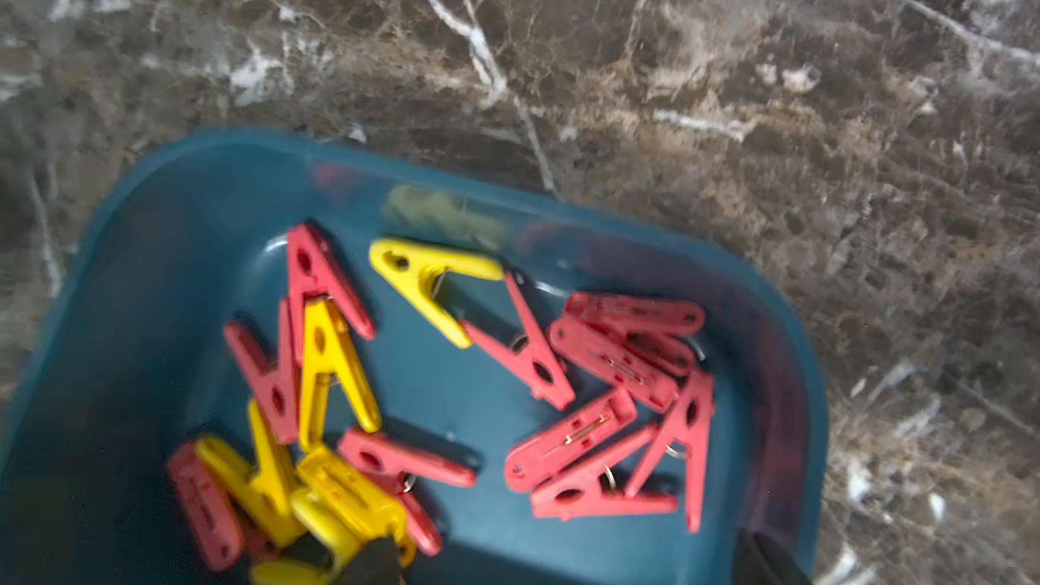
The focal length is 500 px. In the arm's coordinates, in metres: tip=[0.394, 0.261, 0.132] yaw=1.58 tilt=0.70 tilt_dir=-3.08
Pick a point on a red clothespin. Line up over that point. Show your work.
Red clothespin: pixel (549, 450)
Going straight down, the gripper lands at: (573, 475)
Error right in the picture ≈ -0.010 m
Error up in the picture ≈ 0.008 m
Picture right, in the arm's axes = (cos(yaw), sin(yaw)) = (cos(1.58), sin(1.58)) = (-0.009, 1.000)
Picture up, in the arm's axes = (-sin(yaw), cos(yaw)) = (-1.000, -0.009)
Move = error right × picture right + error up × picture up = -0.010 × (-0.009, 1.000) + 0.008 × (-1.000, -0.009) = (-0.008, -0.010) m
Target = tip + move = (0.394, 0.261) + (-0.008, -0.010) = (0.386, 0.251) m
Distance to move = √((-0.008)² + (-0.010)²) = 0.013 m
Lined up already (within 0.02 m)? 0.013 < 0.02, so yes
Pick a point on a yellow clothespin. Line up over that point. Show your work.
Yellow clothespin: pixel (410, 264)
Going straight down, the gripper lands at: (573, 475)
Error right in the picture ≈ -0.070 m
Error up in the picture ≈ 0.079 m
Picture right, in the arm's axes = (cos(yaw), sin(yaw)) = (cos(1.58), sin(1.58)) = (-0.009, 1.000)
Picture up, in the arm's axes = (-sin(yaw), cos(yaw)) = (-1.000, -0.009)
Move = error right × picture right + error up × picture up = -0.070 × (-0.009, 1.000) + 0.079 × (-1.000, -0.009) = (-0.078, -0.071) m
Target = tip + move = (0.394, 0.261) + (-0.078, -0.071) = (0.316, 0.190) m
Distance to move = √((-0.078)² + (-0.071)²) = 0.105 m
Lined up already (within 0.02 m)? 0.105 ≥ 0.02, so no
